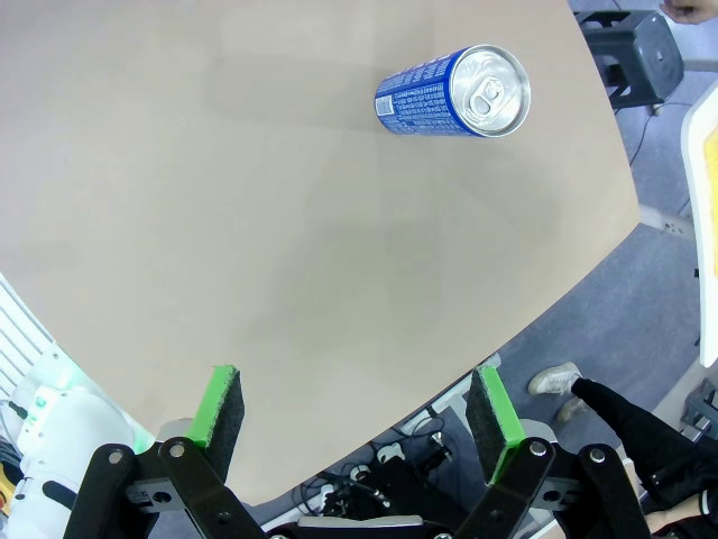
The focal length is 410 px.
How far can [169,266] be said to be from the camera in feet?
1.006

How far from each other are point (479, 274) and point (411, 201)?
0.344ft

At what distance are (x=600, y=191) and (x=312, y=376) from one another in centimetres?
36.9

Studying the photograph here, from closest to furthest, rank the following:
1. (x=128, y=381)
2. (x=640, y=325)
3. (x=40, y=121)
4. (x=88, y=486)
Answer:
1. (x=88, y=486)
2. (x=40, y=121)
3. (x=128, y=381)
4. (x=640, y=325)

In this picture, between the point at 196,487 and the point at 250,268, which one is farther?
the point at 250,268

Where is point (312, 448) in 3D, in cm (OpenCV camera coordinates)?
(-5.3, 18.2, 40.4)

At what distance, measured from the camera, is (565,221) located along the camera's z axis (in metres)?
0.395

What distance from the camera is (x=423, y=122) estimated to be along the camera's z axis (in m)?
0.246

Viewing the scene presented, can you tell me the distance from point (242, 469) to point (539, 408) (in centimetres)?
176.5

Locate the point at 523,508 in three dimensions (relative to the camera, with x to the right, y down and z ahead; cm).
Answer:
(3.3, 4.8, 7.0)

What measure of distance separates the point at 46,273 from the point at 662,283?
96.20 inches

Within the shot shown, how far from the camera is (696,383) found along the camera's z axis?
235.3 centimetres

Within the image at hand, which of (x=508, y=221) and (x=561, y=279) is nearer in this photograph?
(x=508, y=221)

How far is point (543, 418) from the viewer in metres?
1.828

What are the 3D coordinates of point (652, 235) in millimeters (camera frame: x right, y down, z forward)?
(1445, -211, 1649)

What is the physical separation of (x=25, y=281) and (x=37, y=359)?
9.19 inches

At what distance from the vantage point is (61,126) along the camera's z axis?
243mm

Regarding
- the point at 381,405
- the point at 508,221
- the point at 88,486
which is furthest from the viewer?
the point at 381,405

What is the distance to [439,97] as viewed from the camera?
20.4 cm

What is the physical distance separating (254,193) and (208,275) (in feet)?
0.254

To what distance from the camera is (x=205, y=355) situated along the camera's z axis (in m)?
0.339

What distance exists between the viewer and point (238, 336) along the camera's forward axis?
34.2 cm

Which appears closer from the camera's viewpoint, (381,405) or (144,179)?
(144,179)
